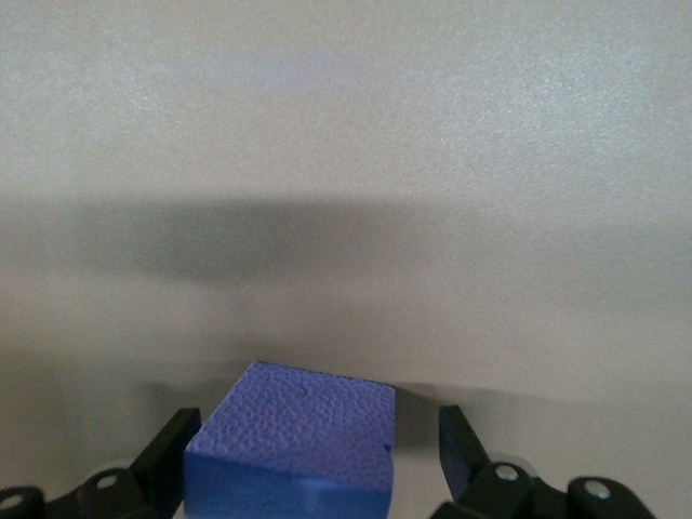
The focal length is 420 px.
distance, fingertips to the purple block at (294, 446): 0.04 m
